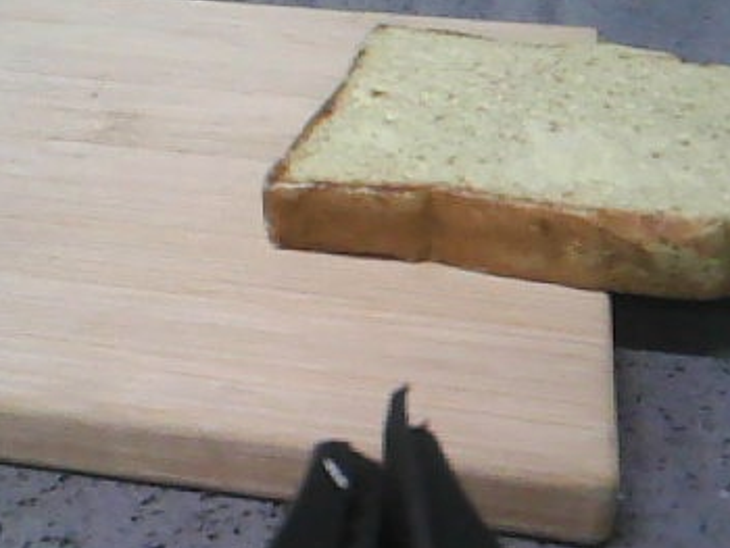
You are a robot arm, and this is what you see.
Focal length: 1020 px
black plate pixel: no black plate visible
